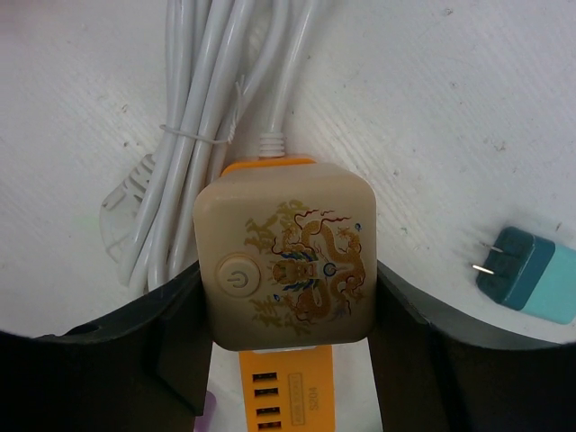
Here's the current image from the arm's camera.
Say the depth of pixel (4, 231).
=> approx. 19.4 centimeters
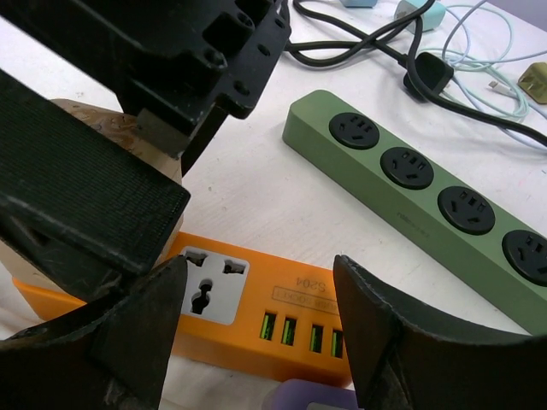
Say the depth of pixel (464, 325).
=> approx. 7.5 centimeters
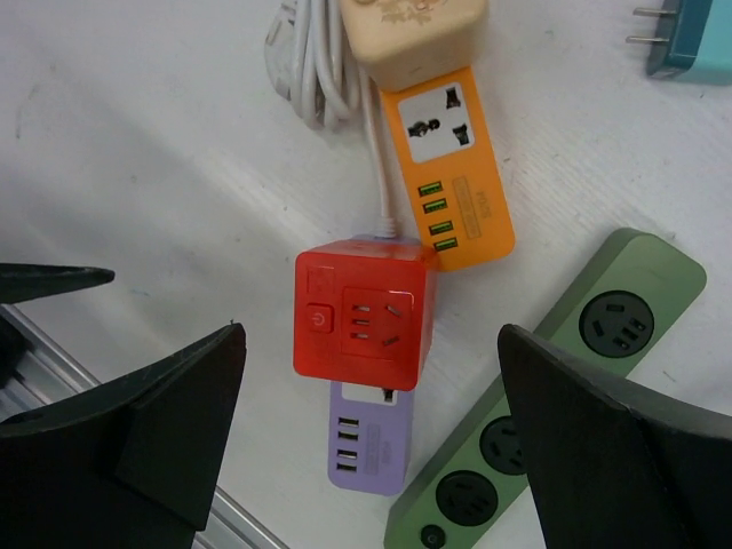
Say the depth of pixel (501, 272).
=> approx. 27.1 centimeters
